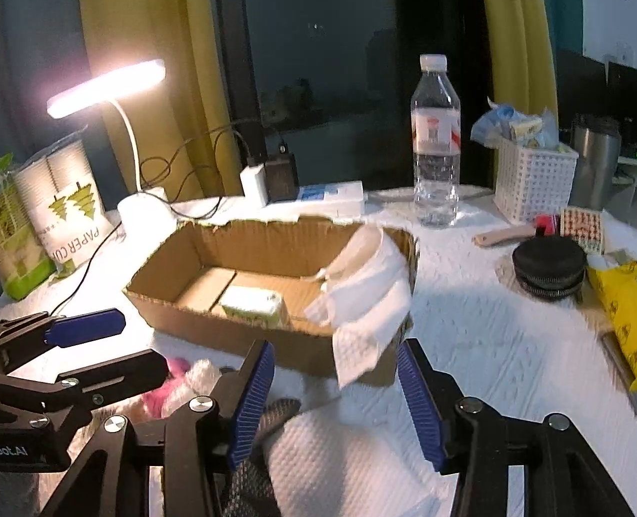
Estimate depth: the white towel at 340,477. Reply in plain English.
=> From the viewpoint of this photo, the white towel at 340,477 is 16.4 cm away.
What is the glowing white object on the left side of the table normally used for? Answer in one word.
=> Lighting
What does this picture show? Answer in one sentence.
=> Black robot grippers with blue pads face a cluttered white-covered table holding an open cardboard box, a lit lamp, a clear plastic bottle and other household items.
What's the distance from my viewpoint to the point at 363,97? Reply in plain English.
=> The range from the camera to the point at 363,97 is 81.2 cm.
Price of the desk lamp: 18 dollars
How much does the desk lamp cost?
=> 18 dollars
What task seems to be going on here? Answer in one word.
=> Tidying
